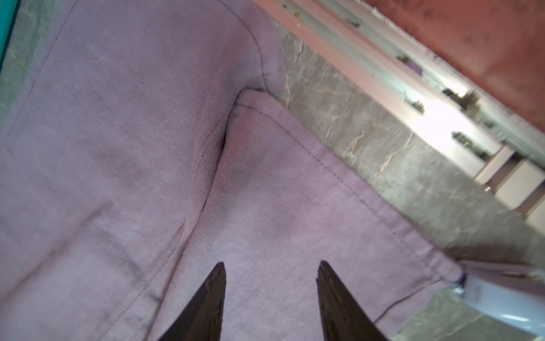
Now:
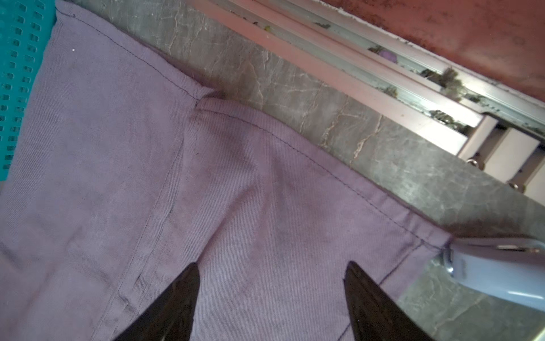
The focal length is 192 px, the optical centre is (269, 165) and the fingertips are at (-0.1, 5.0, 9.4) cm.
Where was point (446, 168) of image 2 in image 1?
[467, 192]
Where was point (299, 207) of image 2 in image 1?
[318, 225]
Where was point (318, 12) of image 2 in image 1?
[350, 7]
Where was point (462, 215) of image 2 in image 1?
[474, 239]
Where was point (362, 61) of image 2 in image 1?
[394, 70]
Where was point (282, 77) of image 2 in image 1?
[314, 74]
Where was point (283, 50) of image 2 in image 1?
[316, 43]
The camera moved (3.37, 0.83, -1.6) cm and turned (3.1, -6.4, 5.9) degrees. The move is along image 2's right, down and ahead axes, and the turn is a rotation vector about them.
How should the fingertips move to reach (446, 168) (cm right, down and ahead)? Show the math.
Match in image 1: (467, 192)
Lens distortion: small
Corrected for the turn = (467, 192) rotated by (-3.1, 6.4, -5.9) degrees = (522, 182)
Parallax in x = 522 - 446 = 76 px
Pixels from centre = 522 - 269 = 253 px
Depth = (focal length * move right - pixels from centre * move ahead) / parallax = (192 * 3.37 - 253 * (-1.6)) / 76 = (647.04 - (-404.8)) / 76 = 1051.84 / 76 = 13.8 cm
Right of the camera = (x - centre x) * depth / focal length = (446 - 269) * 13.8 / 192 = 12.7 cm
Down from the camera = (y - centre y) * depth / focal length = (168 - 165) * 13.8 / 192 = 0.2 cm
From the fingertips = (right, down, depth) - fingertips = (12.7, 0.2, 13.8) - (-0.1, 5.0, 9.4) = (12.8, -4.8, 4.4) cm
Between the fingers? no
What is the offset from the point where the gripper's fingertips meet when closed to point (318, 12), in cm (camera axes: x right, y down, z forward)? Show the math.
Match in image 1: (350, 7)
Lens distortion: small
Corrected for the turn = (350, 7) rotated by (-3.1, 6.4, -5.9) degrees = (356, 8)
Parallax in x = 356 - 318 = 38 px
Pixels from centre = 356 - 269 = 87 px
Depth = (focal length * move right - pixels from centre * move ahead) / parallax = (192 * 3.37 - 87 * (-1.6)) / 38 = (647.04 - (-139.2)) / 38 = 786.24 / 38 = 20.7 cm
Right of the camera: about 5.3 cm
Down from the camera: about -15.5 cm
From the fingertips = (right, down, depth) - fingertips = (5.3, -15.5, 20.7) - (-0.1, 5.0, 9.4) = (5.4, -20.5, 11.3) cm
Between the fingers? no
